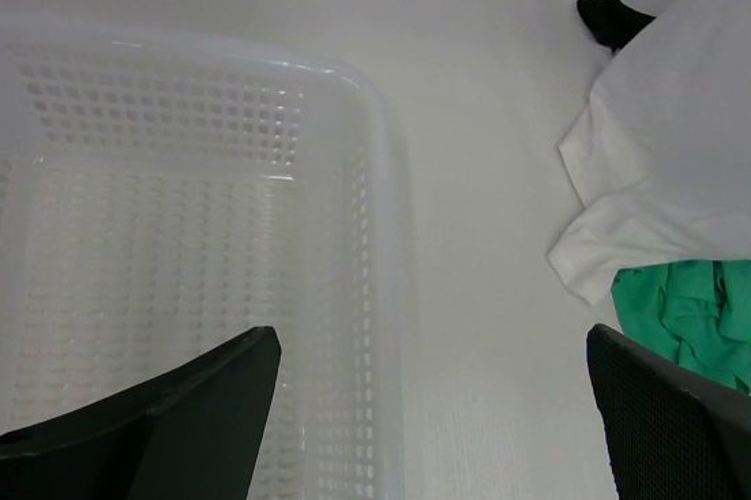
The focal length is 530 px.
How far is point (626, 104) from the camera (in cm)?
53.1
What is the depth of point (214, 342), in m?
0.37
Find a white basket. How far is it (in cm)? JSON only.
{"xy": [188, 191], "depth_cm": 38.9}
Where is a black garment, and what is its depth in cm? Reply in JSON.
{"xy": [612, 23], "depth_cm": 55.9}
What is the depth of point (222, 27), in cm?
43.9
